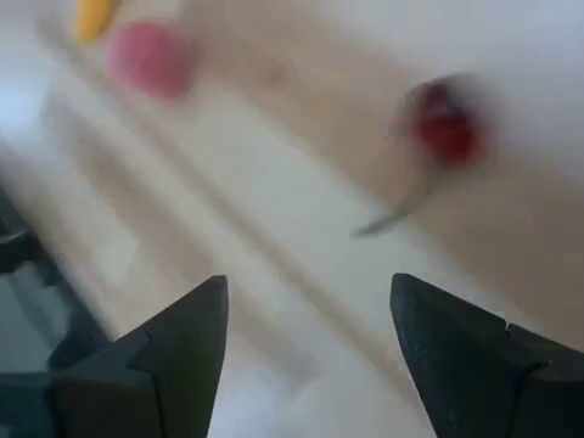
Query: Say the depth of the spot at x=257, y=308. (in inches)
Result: Around 6.1 in.
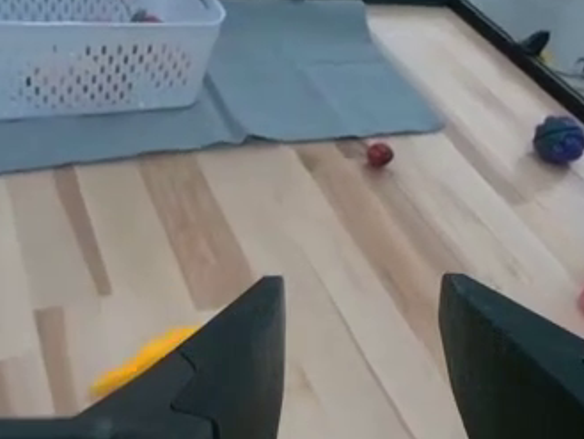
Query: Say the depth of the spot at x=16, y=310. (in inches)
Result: Around 12.7 in.
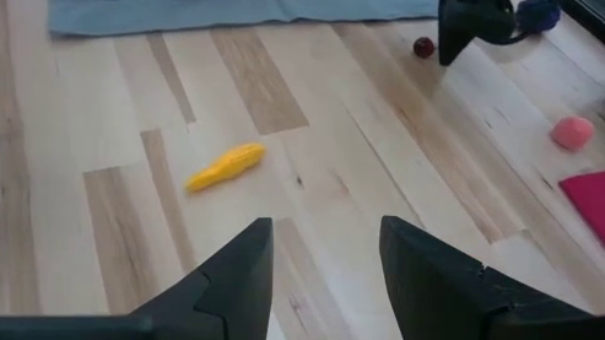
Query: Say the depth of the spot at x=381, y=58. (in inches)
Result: Around 16.4 in.
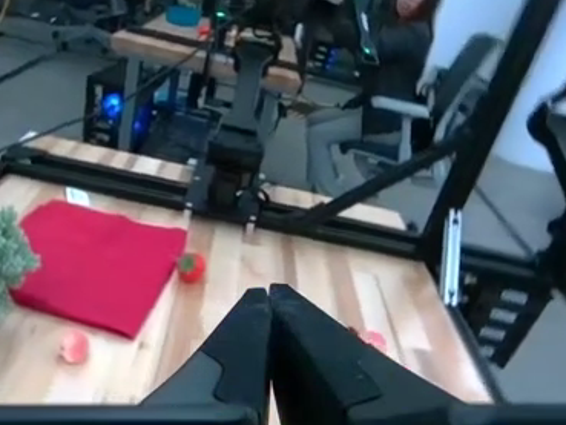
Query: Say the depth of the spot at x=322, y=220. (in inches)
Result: Around 33.6 in.
